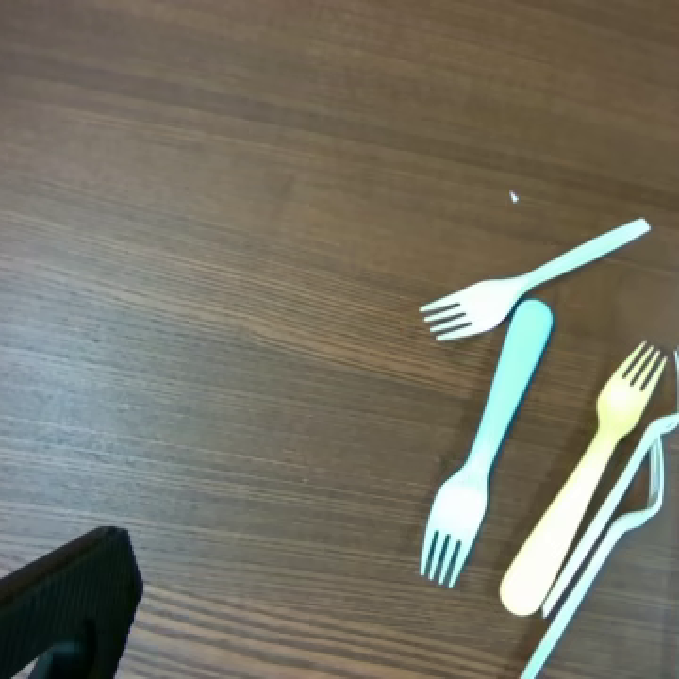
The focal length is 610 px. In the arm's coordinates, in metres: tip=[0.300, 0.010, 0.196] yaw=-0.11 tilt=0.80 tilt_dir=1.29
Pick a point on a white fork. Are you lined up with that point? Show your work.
White fork: at (470, 312)
Going straight down, the gripper lands at: (351, 552)
Gap right in the picture ≈ 0.059 m
Gap up in the picture ≈ 0.125 m
Picture right, in the arm's axes = (cos(yaw), sin(yaw)) = (cos(-0.11), sin(-0.11)) = (0.994, -0.110)
Picture up, in the arm's axes = (-sin(yaw), cos(yaw)) = (0.110, 0.994)
Move = gap right × picture right + gap up × picture up = 0.059 × (0.994, -0.110) + 0.125 × (0.110, 0.994) = (0.072, 0.118) m
Target = tip + move = (0.300, 0.010) + (0.072, 0.118) = (0.372, 0.128) m
Distance to move = √(0.072² + 0.118²) = 0.138 m
Lined up (within 0.02 m)? 0.138 ≥ 0.02, so no
